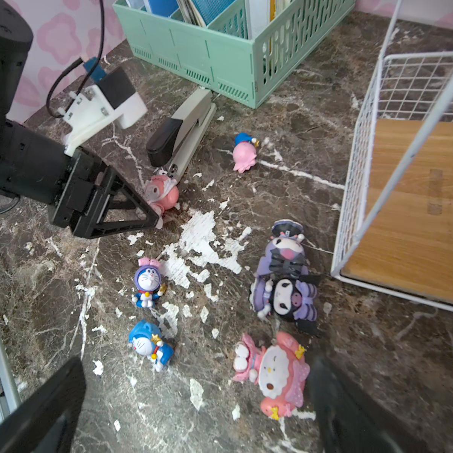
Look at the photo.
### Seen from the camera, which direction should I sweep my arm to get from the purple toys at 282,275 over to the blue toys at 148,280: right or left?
left

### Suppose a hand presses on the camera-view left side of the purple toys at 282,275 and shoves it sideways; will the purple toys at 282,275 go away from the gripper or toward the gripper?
away from the gripper

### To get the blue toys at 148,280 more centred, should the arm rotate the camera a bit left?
yes

